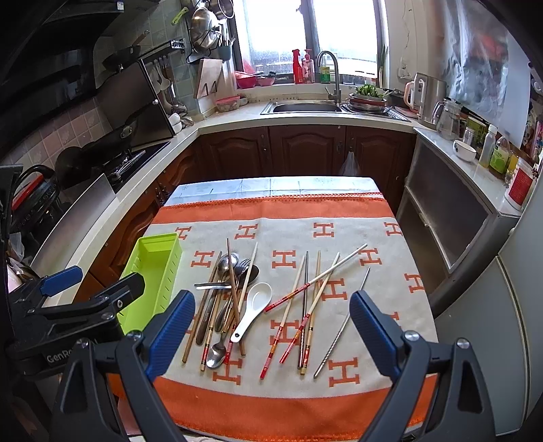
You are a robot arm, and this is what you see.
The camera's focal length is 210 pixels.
ok so the thin metal chopstick at (343, 326) and the orange-and-grey H-patterned cloth at (339, 391), which one is further away from the camera in this shot thin metal chopstick
Does pixel (421, 165) appear deeper in the image than the worktop at (272, 185)? Answer yes or no. Yes
Now determine: pixel (182, 312) or pixel (206, 219), which is farther from the camera? pixel (206, 219)
Farther one, pixel (245, 217) or pixel (304, 380)? pixel (245, 217)
Work out how far pixel (356, 74) is from the orange-and-grey H-patterned cloth at (339, 391). (Unit: m) Leave out the unit. 1.616
